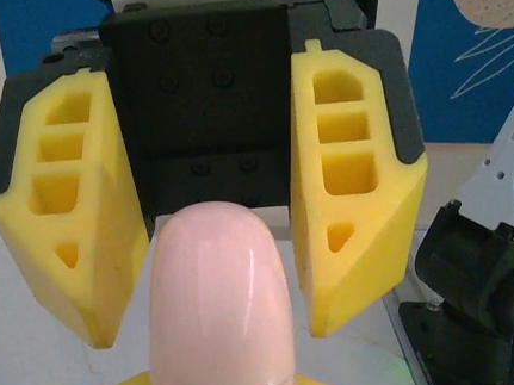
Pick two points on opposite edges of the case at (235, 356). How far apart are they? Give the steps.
Real size ~ 1.9 cm
Opposite edges: (150, 356), (295, 356)
Size in pixels = 295 - 150 = 145 px
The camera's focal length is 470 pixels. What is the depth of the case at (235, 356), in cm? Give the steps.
Depth = focal length * real size / size in pixels = 470 * 1.9 / 145 = 6.2 cm
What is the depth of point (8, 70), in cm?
64.7
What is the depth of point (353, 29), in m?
0.116
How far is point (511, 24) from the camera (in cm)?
55.9
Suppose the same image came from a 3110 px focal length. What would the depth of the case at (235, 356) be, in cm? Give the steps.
Depth = focal length * real size / size in pixels = 3110 * 1.9 / 145 = 40.8 cm
